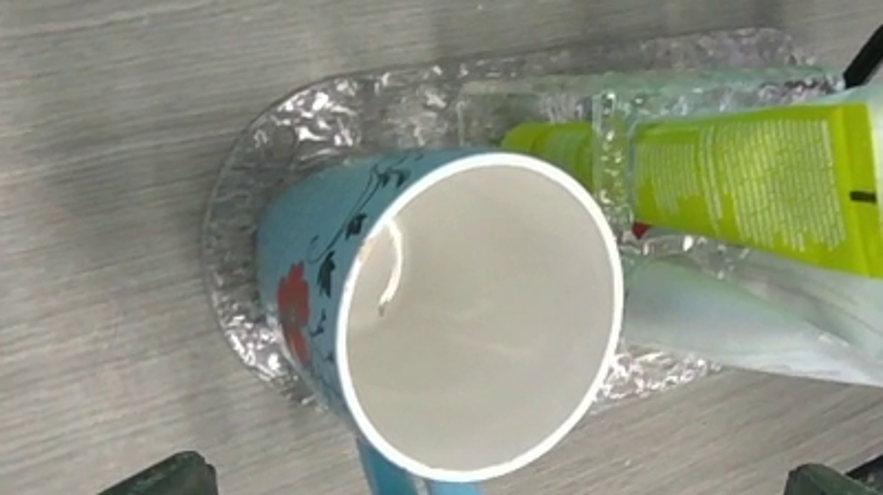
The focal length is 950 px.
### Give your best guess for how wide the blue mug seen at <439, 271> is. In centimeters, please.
Approx. 8.5 cm.

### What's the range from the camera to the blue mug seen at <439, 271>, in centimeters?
Approx. 31.0 cm.

